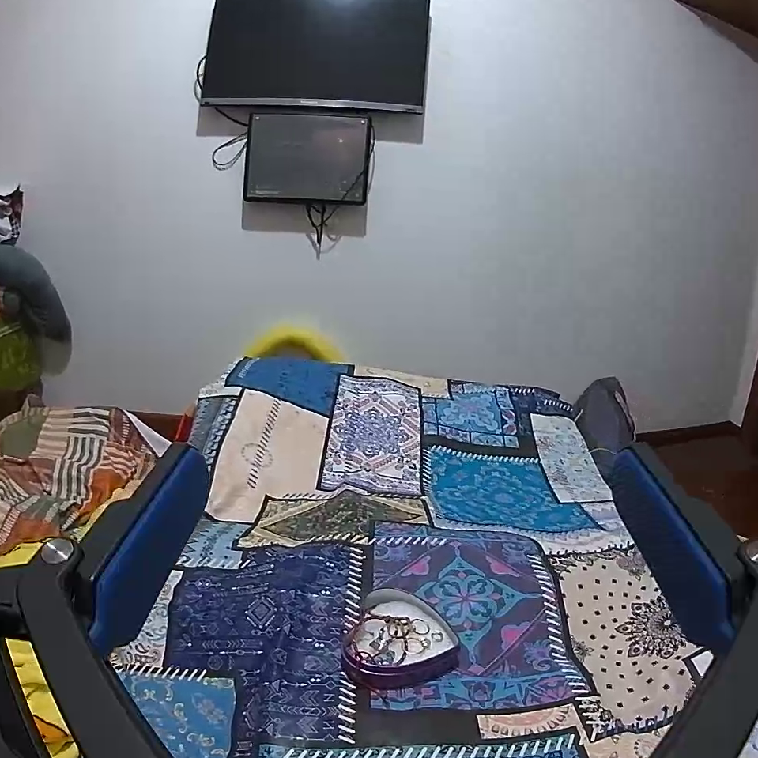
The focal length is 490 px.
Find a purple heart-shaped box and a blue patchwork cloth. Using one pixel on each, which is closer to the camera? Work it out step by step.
Purple heart-shaped box: pixel (441, 658), depth ≈ 33.6 cm
Blue patchwork cloth: pixel (477, 412), depth ≈ 96.4 cm
Compare the depths: 33.6 < 96.4
Closer: purple heart-shaped box
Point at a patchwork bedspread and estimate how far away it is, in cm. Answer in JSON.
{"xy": [358, 480], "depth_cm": 73.6}
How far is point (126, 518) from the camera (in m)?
0.08
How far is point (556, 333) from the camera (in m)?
1.80
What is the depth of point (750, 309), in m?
1.97
